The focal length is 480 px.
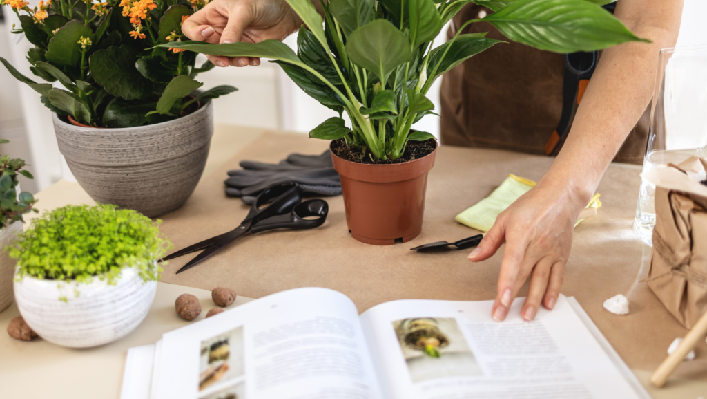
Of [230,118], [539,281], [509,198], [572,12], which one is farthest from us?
[230,118]

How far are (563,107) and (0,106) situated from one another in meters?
2.08

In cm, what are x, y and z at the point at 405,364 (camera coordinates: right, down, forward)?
(6, 18, 52)

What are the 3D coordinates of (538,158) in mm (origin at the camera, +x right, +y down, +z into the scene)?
(428, -94, 1104)

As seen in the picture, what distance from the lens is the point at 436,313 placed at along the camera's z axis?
60cm

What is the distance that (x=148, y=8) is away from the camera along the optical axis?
725 millimetres

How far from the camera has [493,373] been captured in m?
0.51

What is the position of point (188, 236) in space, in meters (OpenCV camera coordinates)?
(-0.29, 0.06, 0.85)

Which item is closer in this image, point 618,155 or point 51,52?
point 51,52

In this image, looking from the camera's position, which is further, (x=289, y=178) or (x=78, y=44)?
(x=289, y=178)

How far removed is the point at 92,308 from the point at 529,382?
48 centimetres

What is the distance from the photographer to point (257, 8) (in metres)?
0.84

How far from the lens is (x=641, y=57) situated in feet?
2.56

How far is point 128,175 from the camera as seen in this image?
2.71 feet

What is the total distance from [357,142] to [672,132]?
0.47m

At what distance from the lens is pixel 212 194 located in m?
1.01

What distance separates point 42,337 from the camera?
1.88 feet

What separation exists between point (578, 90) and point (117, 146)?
0.96m

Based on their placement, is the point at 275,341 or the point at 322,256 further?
the point at 322,256

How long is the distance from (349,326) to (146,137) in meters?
0.49

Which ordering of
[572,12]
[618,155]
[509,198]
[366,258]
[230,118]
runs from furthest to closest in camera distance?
[230,118] > [618,155] > [509,198] > [366,258] > [572,12]

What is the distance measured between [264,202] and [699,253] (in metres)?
0.69

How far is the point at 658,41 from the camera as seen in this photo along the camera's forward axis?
0.79 meters
